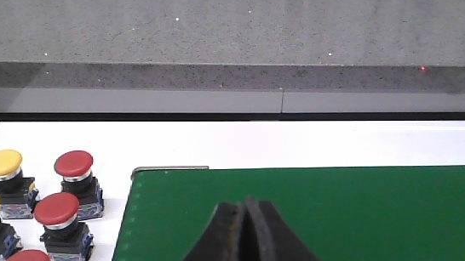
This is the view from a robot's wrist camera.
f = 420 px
For the yellow button at pixel (3, 162) to switch to the other side of the gripper, must it move left or right in the camera's view?
=> right
Is the yellow button at pixel (3, 162) closer to the image's left edge than to its right edge?
=> yes
